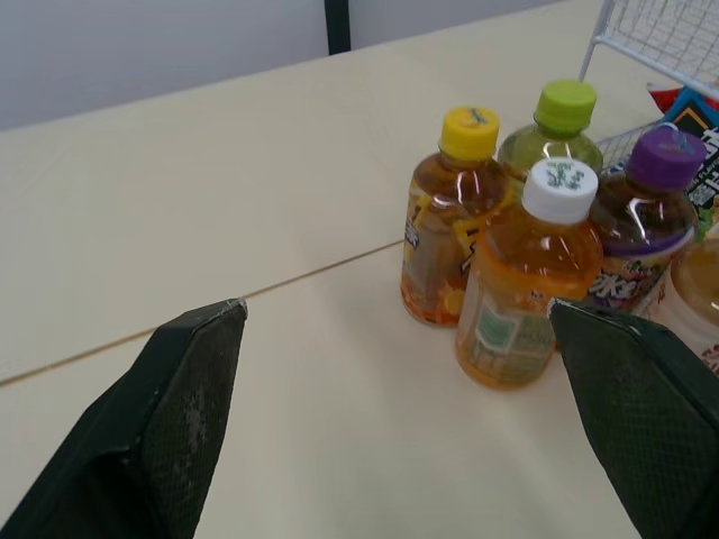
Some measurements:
[INFO] the white-capped bottle at 519,282 z-depth: 21.3 centimeters
[INFO] distance from camera to the surface at 282,266: 38.1 centimeters
[INFO] Euclidean distance the white-capped bottle at 519,282 to the surface at 157,356: 18.1 centimeters
[INFO] viewer distance to the surface at 157,356: 6.8 centimeters
[INFO] the surface at 57,363 to the surface at 371,304 straight line: 24.2 centimeters
[INFO] the surface at 97,354 vs the surface at 348,414 farther: The surface at 97,354
